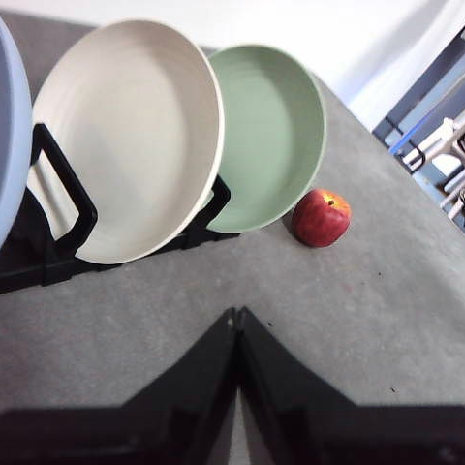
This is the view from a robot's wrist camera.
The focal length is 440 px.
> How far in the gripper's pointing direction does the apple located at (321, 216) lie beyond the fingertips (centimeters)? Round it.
42 cm in the pointing direction.
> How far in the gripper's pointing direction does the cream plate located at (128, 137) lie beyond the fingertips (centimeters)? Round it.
29 cm in the pointing direction.
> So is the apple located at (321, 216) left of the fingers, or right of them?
Hmm, right.
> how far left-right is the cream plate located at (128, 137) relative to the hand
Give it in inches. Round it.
Something like 4 in left.
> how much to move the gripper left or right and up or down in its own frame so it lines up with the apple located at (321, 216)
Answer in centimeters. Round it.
Move 11 cm right and 10 cm down.
